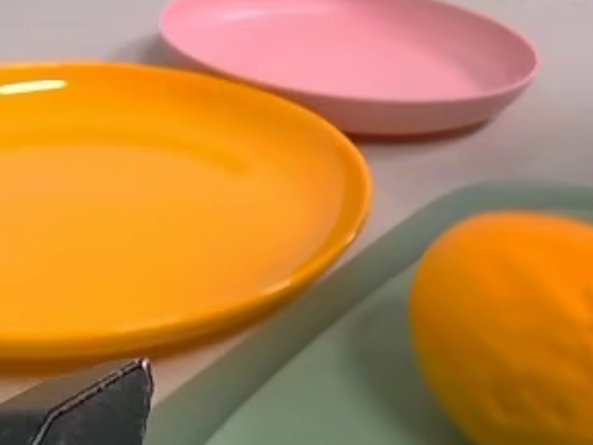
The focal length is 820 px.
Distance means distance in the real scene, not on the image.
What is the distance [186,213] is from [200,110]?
0.245 feet

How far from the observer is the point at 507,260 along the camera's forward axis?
17.0 cm

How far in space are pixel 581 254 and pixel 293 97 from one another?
0.620 ft

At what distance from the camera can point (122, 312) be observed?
0.737 ft

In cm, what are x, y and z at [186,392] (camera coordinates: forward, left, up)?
(19.8, 2.7, -4.2)

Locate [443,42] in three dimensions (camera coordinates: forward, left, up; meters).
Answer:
(0.480, -0.086, 0.104)

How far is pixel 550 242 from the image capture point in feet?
0.557

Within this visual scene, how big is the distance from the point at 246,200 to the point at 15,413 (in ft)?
0.720

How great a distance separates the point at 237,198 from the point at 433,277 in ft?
0.421

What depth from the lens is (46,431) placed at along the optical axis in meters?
0.073

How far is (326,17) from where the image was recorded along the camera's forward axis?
51.0 cm

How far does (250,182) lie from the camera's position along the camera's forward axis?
0.305 meters

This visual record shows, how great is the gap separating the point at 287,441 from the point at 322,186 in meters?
0.123

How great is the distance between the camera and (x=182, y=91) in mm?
348

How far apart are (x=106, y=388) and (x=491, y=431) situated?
9.4cm

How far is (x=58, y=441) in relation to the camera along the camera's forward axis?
74 millimetres

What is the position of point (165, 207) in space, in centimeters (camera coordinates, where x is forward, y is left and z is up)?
(28.8, 4.5, 0.5)

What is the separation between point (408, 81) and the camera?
43.2cm
